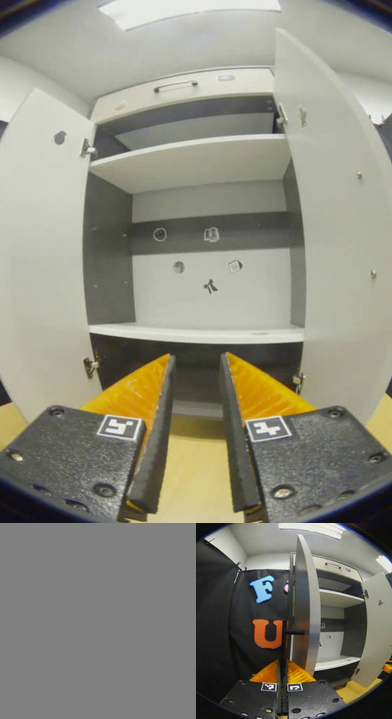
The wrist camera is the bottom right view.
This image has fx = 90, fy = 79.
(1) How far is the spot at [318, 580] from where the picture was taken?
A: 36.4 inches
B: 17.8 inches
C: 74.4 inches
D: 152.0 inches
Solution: B
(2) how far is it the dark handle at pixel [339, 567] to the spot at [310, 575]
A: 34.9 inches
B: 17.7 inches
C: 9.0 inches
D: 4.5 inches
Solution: B
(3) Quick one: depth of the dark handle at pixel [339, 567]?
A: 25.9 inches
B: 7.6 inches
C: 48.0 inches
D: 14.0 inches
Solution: D
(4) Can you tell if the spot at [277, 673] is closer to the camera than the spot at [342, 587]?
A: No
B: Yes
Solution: B
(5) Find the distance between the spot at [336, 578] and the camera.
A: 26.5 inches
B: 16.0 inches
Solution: B
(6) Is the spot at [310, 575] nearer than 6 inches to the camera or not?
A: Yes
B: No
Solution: A
